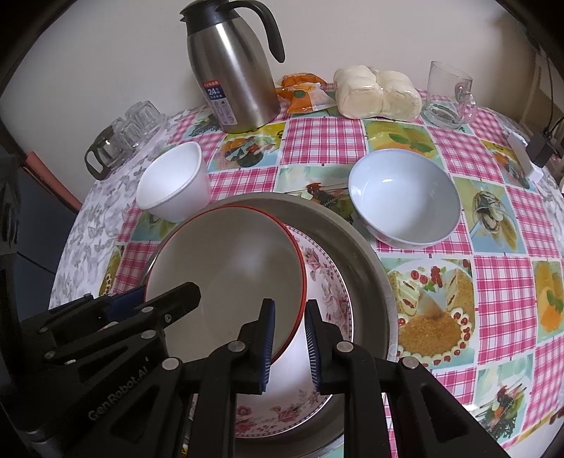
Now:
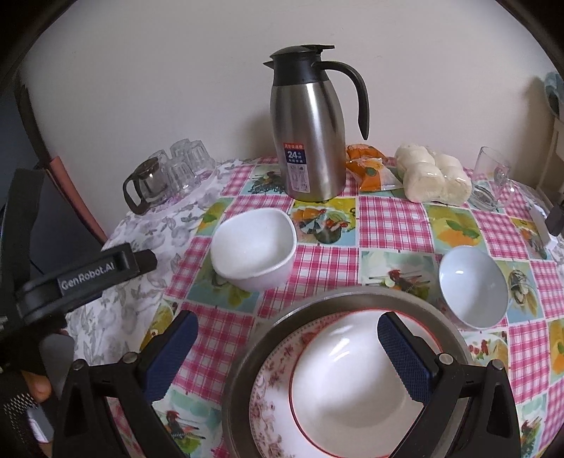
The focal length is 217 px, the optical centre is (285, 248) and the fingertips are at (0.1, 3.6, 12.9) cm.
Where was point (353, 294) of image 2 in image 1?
[231, 202]
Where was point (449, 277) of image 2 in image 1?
[373, 186]
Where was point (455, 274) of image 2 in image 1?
[382, 182]
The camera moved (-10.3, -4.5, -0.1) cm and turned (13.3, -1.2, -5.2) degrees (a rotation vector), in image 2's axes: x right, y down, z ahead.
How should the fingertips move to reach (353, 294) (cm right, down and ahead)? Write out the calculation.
In image 1: (231, 202)
Lens distortion: small
With the camera's turn undone = (231, 202) rotated by (-13.3, 1.2, 5.2) degrees = (239, 249)
Disparity in x = 239 - 353 = -114 px
Pixels from centre = 239 - 285 = -46 px
Depth = (focal length * move right - pixels from centre * move ahead) / disparity = (217 * (-10.3) - (-46) * (-0.1)) / (-114) = (-2235.1 - 4.6) / (-114) = -2239.7 / (-114) = 19.6 cm
Right of the camera: about 6.4 cm
Down from the camera: about 4.4 cm
From the fingertips = (right, down, depth) - fingertips = (6.4, 4.4, 19.6) - (0.1, 3.6, 12.9) = (6.3, 0.8, 6.7) cm
Between the fingers? no
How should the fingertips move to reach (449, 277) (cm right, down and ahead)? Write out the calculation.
In image 1: (373, 186)
Lens distortion: too large to triangulate
Depth by eye: about 21.4 cm
Right of the camera: about 20.5 cm
Down from the camera: about 3.6 cm
From the fingertips = (right, down, depth) - fingertips = (20.5, 3.6, 21.4) - (0.1, 3.6, 12.9) = (20.4, 0.0, 8.5) cm
Between the fingers? no
